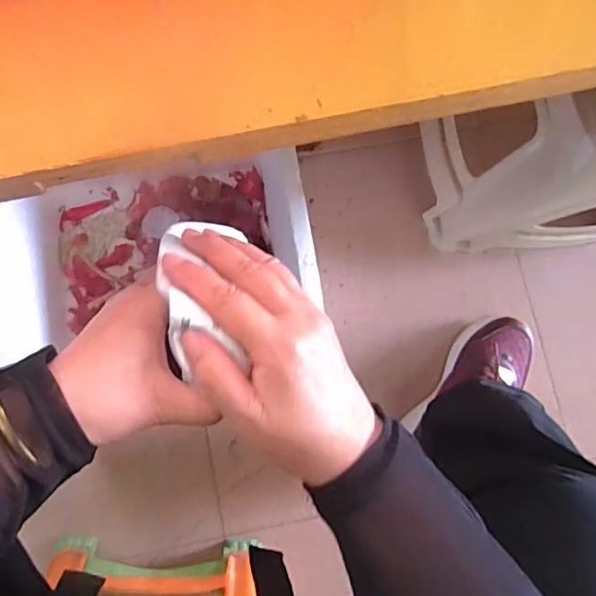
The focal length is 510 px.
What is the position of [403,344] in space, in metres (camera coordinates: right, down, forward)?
(0.142, 0.058, 0.781)

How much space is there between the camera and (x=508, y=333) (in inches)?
30.01

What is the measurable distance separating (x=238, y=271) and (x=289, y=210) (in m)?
0.280

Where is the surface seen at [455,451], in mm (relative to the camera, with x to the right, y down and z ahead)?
(175, 169, 665)

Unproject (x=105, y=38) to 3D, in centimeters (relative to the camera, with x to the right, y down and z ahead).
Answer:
(-10.9, -14.7, 25.9)

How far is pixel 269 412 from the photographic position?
0.271m

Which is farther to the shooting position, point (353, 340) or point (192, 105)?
point (353, 340)

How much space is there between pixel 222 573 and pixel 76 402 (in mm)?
499

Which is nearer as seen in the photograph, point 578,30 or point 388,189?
point 578,30

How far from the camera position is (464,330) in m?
0.804

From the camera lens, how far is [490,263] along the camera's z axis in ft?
2.686

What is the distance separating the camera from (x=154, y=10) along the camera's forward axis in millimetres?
264

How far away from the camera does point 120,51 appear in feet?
0.854

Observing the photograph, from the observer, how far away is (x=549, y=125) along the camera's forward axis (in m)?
0.541

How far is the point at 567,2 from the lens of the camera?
307mm

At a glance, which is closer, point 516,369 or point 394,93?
point 394,93

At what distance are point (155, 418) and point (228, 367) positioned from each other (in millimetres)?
47

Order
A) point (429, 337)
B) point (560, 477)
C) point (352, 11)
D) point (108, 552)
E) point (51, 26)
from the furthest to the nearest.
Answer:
point (429, 337) > point (108, 552) > point (560, 477) > point (352, 11) > point (51, 26)

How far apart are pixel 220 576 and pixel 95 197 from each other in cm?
50.8

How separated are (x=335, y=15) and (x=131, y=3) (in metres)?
0.118

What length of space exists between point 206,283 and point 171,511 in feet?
1.819

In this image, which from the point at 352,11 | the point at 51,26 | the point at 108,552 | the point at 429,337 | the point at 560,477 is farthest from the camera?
the point at 429,337

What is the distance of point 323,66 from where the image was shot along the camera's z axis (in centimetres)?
28.0
